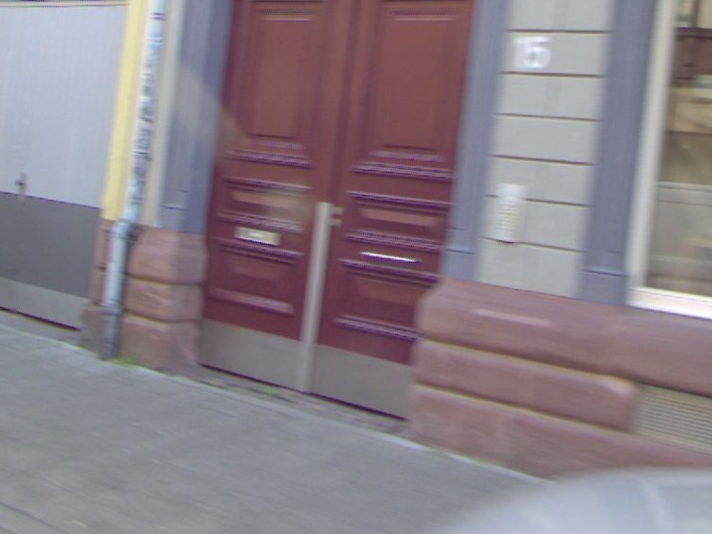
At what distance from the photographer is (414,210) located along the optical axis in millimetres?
6167

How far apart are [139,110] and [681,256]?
13.9ft

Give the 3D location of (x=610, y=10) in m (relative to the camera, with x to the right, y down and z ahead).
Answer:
(1.46, -1.41, 5.18)

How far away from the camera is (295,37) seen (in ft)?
22.1

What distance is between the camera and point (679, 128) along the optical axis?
5742 millimetres

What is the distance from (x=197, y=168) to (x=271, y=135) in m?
0.62

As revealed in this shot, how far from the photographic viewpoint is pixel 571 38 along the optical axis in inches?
208

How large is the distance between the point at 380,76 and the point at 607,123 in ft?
5.92

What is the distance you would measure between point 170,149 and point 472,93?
8.30 feet

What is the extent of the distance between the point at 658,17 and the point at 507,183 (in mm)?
1250

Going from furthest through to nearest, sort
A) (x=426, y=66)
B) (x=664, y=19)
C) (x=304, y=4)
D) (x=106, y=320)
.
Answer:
1. (x=106, y=320)
2. (x=304, y=4)
3. (x=426, y=66)
4. (x=664, y=19)

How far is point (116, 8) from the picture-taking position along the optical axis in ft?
25.5

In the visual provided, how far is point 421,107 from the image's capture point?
613 cm

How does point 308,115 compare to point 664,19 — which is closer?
point 664,19

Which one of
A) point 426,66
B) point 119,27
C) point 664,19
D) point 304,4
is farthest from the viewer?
point 119,27

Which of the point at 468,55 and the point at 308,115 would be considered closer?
the point at 468,55

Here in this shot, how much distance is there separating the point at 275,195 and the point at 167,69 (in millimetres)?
1303

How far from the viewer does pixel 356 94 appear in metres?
6.43

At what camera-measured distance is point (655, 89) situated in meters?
5.24

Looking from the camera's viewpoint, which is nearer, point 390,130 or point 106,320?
point 390,130

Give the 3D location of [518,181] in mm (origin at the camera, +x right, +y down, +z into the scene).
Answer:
(969, -491, 5459)

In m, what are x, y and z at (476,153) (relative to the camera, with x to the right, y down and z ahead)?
(0.75, -0.68, 5.66)

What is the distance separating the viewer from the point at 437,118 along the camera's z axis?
611 cm
